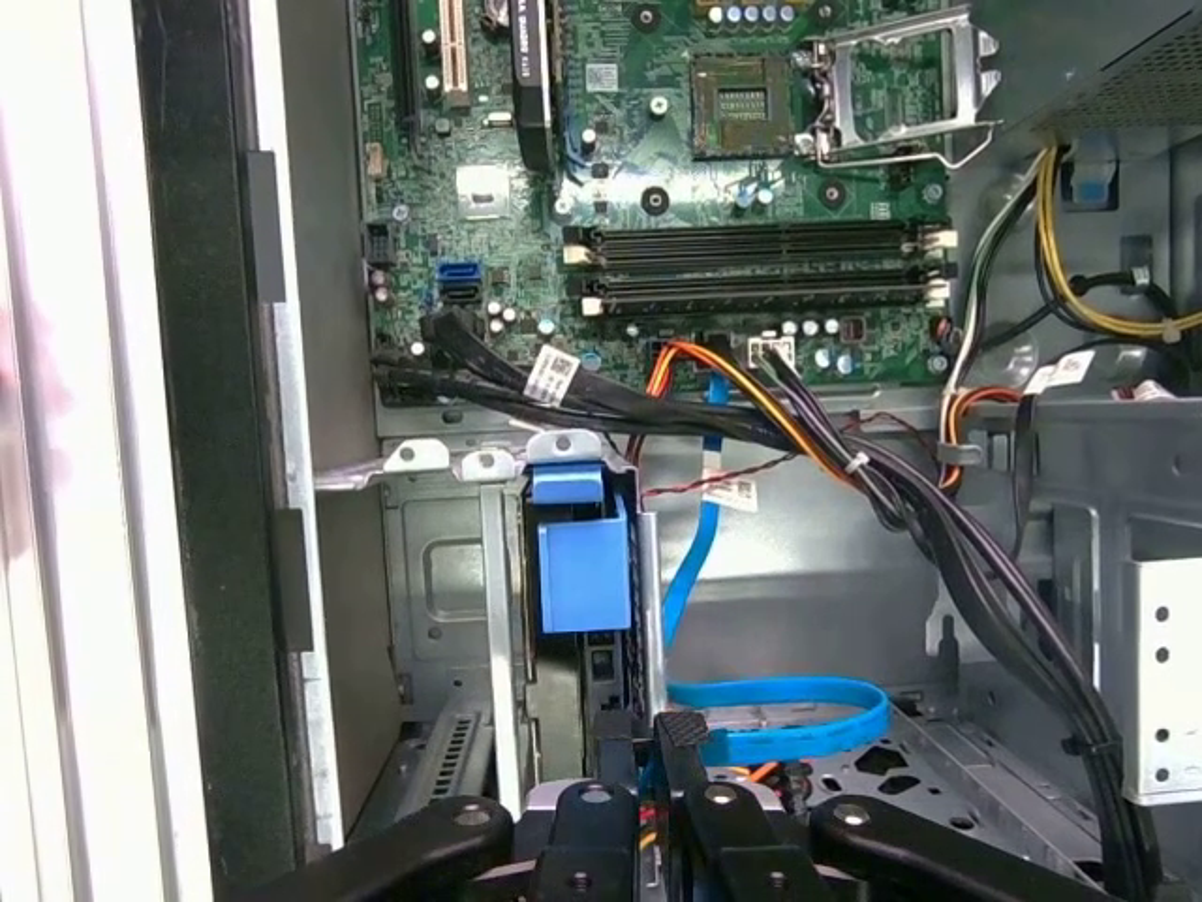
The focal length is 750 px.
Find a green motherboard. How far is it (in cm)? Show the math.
Position in the image: (594, 252)
Edge pixels: (365, 193), (945, 193)
Span in the image = 945 - 365 = 580 px
True span ≈ 24.2 cm
Depth = focal length * true span / span in the image = 750 * 24.2 / 580 = 31.3 cm
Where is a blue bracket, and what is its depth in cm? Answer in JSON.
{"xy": [583, 553], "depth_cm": 17.6}
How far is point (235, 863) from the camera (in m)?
0.160
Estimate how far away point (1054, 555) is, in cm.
32.7
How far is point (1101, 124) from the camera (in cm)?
28.4
